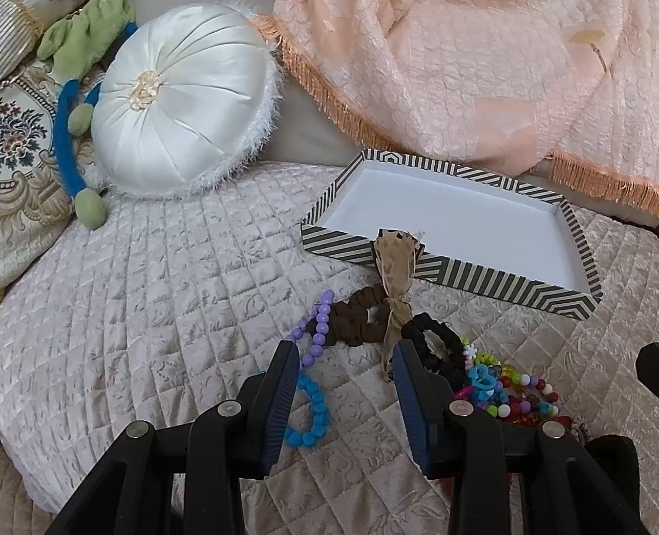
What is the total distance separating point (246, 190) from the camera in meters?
0.465

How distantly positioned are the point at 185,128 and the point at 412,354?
44.8 cm

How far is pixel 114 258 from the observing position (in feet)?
1.171

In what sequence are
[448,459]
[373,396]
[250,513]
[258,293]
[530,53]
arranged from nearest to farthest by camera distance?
1. [448,459]
2. [250,513]
3. [373,396]
4. [258,293]
5. [530,53]

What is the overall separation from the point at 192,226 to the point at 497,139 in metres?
0.451

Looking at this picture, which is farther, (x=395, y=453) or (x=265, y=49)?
(x=265, y=49)

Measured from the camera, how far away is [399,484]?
6.56 inches

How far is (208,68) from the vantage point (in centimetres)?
37.7

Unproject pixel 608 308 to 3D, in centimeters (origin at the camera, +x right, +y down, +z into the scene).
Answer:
(32.8, 4.9, 26.1)

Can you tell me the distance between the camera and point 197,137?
1.327 ft

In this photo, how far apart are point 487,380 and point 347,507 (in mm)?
134

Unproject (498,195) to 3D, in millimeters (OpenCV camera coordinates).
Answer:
(257, -111, 422)

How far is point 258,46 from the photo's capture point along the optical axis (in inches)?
15.64

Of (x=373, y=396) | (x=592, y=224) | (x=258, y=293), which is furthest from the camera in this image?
(x=592, y=224)

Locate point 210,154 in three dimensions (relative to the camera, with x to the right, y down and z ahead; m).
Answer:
(-0.177, -0.165, 0.420)

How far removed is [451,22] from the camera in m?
0.376

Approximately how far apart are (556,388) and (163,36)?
69.9 centimetres

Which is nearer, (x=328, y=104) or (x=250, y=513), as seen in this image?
(x=250, y=513)

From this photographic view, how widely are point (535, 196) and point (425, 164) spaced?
0.180 metres

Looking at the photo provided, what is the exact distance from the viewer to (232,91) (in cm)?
39.1

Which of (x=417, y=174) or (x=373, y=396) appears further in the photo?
(x=417, y=174)

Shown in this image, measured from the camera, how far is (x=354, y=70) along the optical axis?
42.1 cm

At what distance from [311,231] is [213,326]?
0.445 ft
